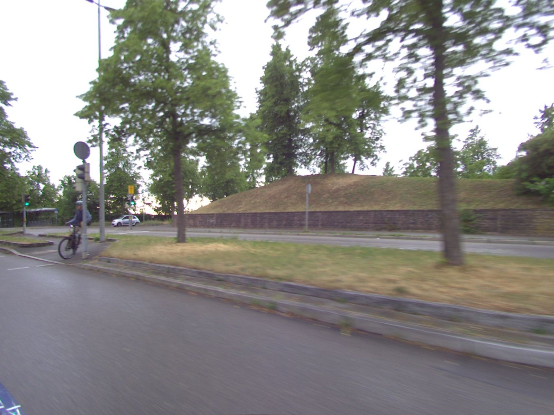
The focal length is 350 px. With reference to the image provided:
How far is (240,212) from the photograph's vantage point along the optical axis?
29.0 metres

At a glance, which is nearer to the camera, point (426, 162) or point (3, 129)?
point (3, 129)

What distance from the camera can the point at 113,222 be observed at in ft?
151

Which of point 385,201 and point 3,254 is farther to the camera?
point 385,201

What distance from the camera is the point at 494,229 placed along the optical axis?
17.5 m

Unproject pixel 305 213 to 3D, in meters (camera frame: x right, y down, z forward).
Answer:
(1.94, 0.41, 24.08)

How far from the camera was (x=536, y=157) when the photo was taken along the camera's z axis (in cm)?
1781

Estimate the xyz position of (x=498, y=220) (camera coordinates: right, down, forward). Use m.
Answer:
(10.82, 0.62, 17.53)

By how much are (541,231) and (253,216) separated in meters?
17.2

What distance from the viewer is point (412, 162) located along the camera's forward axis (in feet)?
119

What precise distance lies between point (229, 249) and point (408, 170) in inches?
1006

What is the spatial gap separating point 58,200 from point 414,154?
55.2 metres

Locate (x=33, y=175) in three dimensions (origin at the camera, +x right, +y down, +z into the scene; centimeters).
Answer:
(-4252, -546, 5811)

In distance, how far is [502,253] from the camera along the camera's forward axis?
8.59 metres

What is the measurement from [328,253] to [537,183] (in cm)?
1450

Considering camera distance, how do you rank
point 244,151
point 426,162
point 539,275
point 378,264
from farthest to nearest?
point 426,162 → point 244,151 → point 378,264 → point 539,275

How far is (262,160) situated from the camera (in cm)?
1115

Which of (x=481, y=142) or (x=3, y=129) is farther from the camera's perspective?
(x=481, y=142)

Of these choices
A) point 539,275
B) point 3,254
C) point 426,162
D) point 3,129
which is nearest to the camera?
point 539,275

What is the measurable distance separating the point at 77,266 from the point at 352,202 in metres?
19.1

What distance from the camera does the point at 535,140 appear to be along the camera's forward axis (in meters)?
17.4

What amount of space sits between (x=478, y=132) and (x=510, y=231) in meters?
51.4

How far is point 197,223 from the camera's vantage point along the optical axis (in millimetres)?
30066
